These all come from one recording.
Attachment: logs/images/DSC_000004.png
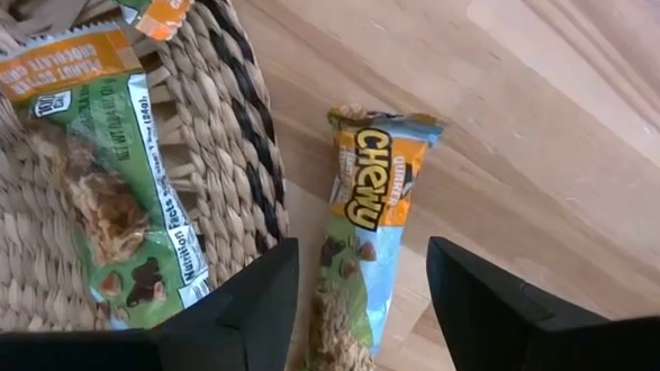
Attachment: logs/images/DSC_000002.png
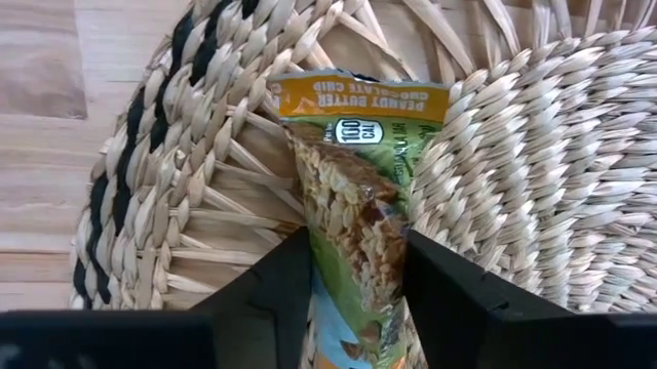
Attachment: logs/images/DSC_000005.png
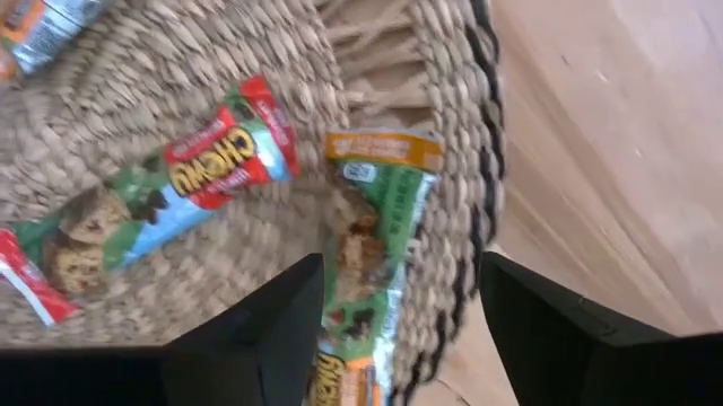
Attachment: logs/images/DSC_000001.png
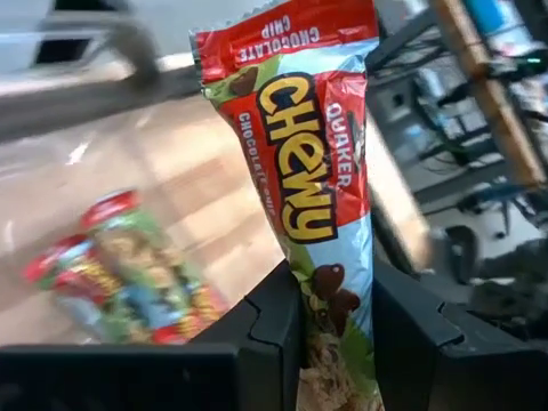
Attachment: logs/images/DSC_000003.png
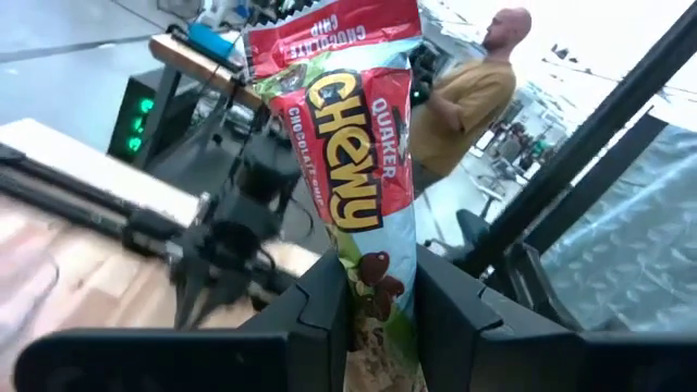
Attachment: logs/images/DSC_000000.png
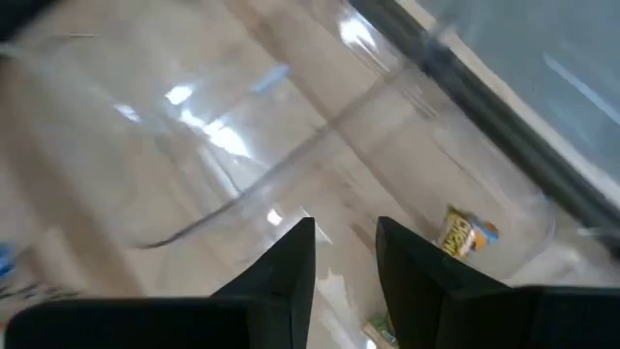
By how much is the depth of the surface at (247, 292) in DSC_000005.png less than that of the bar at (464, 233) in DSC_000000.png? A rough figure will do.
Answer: 3 inches
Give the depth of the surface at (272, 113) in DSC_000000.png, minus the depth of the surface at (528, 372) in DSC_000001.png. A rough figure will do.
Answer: 10 inches
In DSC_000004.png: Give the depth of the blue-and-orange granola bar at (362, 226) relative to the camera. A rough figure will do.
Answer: 5 inches
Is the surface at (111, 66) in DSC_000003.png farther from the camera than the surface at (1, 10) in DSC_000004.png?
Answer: yes
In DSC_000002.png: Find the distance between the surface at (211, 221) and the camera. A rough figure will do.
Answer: 4 inches
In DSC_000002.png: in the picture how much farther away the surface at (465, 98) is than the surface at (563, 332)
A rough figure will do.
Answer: 2 inches
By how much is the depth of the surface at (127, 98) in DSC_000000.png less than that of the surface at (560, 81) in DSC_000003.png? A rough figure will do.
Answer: 141 inches
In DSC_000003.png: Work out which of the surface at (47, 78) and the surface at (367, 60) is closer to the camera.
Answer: the surface at (367, 60)
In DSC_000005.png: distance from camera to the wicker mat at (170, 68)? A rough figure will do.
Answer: 6 inches
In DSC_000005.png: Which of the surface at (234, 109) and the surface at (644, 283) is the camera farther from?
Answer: the surface at (644, 283)
